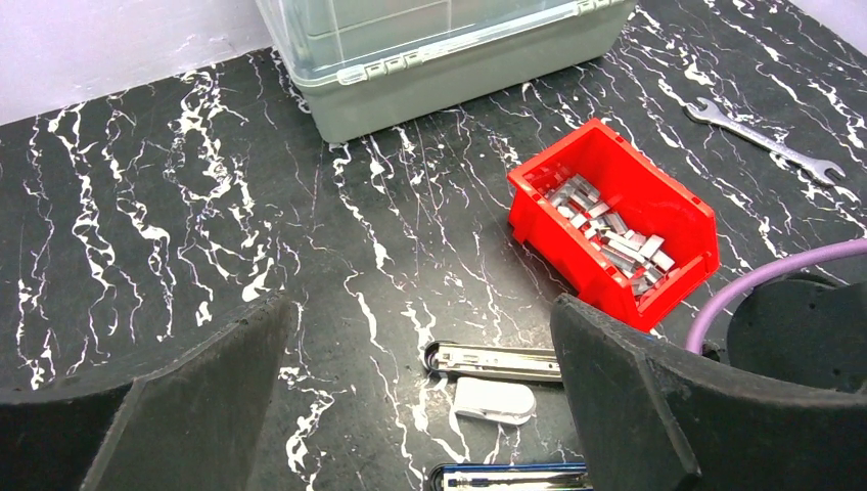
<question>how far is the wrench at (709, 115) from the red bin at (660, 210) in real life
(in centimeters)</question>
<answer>21.1 centimeters.</answer>
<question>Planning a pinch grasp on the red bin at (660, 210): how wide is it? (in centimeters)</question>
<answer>12.9 centimeters.</answer>
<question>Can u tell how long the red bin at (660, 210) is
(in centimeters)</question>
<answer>18.5 centimeters.</answer>
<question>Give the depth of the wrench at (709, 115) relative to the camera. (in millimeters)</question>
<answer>537 millimeters.</answer>
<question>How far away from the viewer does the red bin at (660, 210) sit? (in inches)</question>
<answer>16.6 inches.</answer>
